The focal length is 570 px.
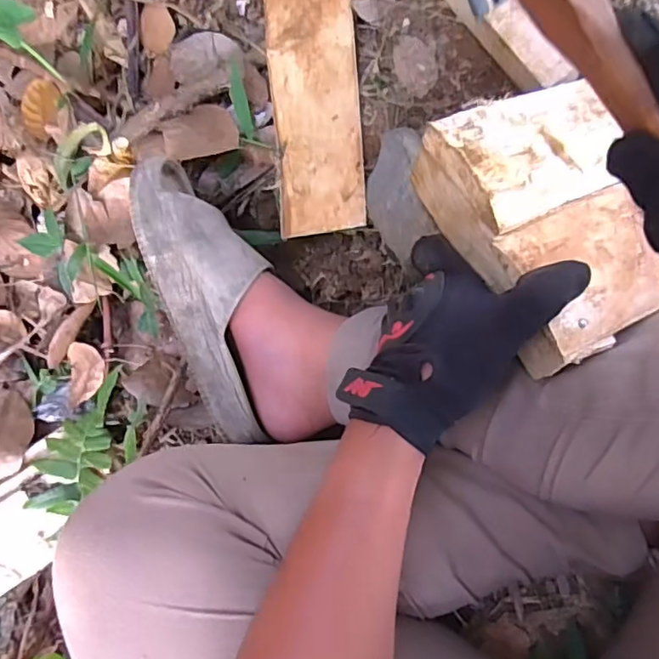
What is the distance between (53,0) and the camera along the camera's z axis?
2.533 feet

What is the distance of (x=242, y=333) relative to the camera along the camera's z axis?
0.51 metres

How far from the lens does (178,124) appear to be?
24.62 inches

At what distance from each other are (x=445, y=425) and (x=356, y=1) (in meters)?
0.45

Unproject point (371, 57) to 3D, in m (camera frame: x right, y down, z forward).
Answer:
(0.042, -0.268, 0.570)

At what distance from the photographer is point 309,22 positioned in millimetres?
573

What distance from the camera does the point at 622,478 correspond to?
0.35 m

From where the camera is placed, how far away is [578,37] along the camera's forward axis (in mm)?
276

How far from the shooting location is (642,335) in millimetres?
353

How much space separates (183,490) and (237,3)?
21.49 inches

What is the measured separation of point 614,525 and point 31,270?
730mm

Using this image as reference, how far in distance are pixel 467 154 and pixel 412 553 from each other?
0.27 metres

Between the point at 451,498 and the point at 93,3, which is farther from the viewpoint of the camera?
the point at 93,3

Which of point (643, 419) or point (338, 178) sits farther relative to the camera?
point (338, 178)

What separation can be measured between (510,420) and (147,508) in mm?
252

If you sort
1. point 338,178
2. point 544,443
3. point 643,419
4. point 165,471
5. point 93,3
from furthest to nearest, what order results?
point 93,3 > point 338,178 > point 165,471 > point 544,443 > point 643,419

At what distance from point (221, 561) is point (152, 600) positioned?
0.05 metres

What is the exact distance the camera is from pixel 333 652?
31.0 centimetres

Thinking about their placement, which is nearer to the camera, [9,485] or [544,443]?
[544,443]

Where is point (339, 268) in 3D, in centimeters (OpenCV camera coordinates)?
(1.1, -6.0, 56.5)

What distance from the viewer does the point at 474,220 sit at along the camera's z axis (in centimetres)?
37.6

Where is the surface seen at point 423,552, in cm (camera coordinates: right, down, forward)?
(6.8, 15.9, 39.9)

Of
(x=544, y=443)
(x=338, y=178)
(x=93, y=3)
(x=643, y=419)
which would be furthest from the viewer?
(x=93, y=3)
